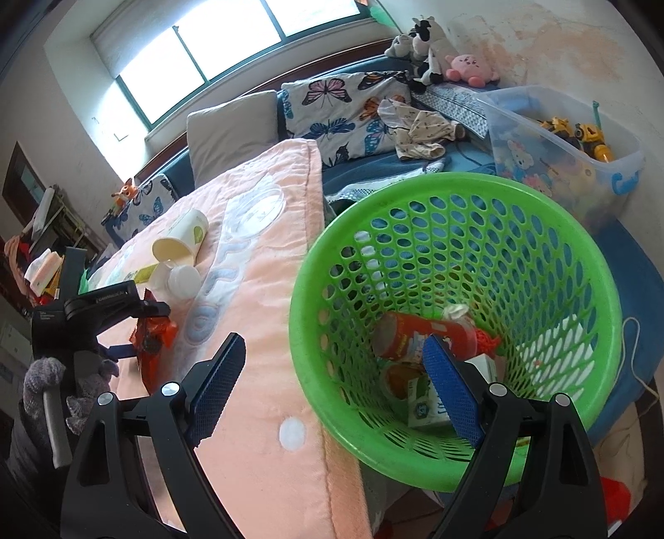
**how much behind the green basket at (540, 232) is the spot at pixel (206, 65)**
About 114.0 cm

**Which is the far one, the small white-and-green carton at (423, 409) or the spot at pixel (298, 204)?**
The spot at pixel (298, 204)

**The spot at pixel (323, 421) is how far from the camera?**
About 12.9 cm

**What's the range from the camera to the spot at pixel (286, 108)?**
About 99.2 cm

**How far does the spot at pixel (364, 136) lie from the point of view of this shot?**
About 93.2 cm

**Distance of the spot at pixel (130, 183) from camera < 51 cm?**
No

